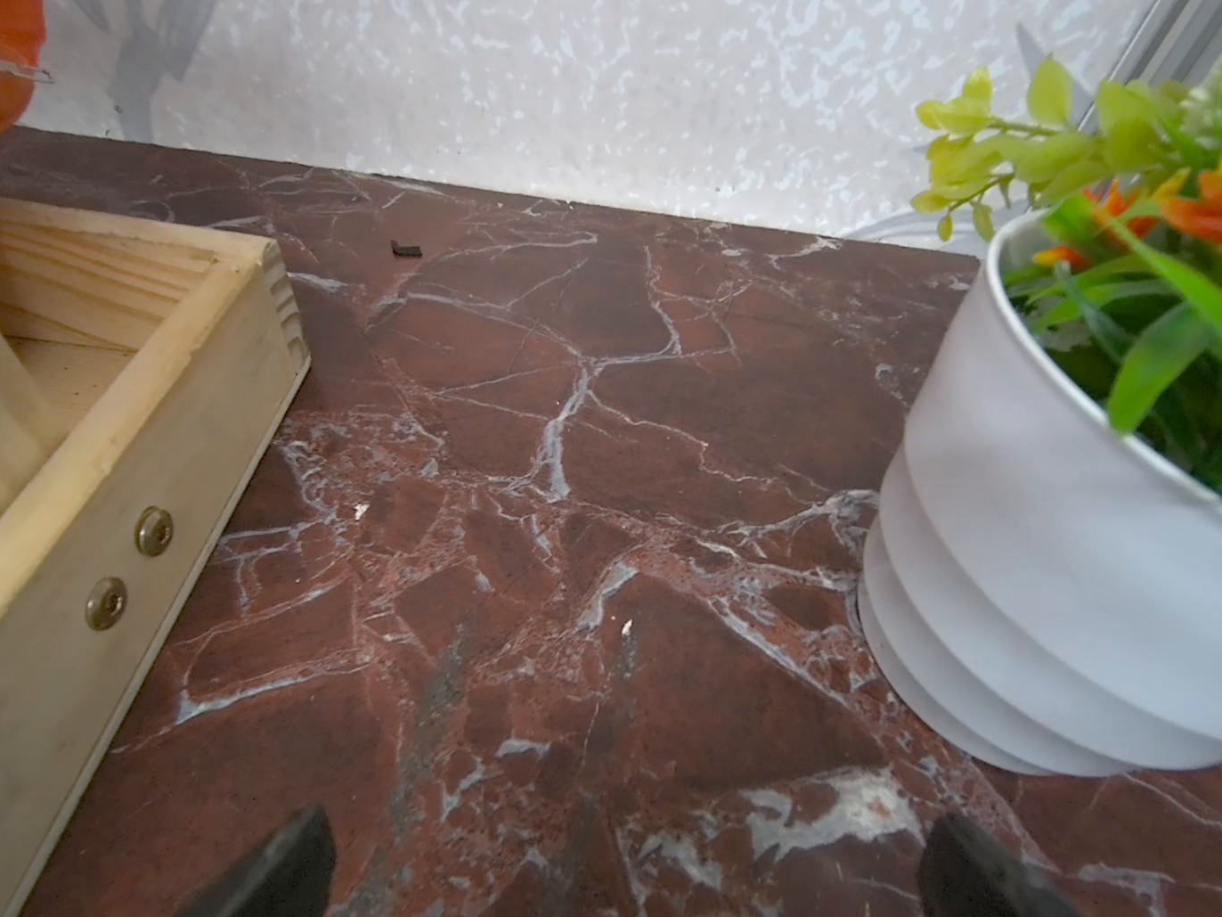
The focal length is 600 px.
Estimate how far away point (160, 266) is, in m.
0.214
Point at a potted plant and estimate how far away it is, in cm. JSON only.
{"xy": [1179, 568], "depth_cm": 10.5}
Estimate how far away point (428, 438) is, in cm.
23.9
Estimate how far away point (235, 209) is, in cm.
32.0
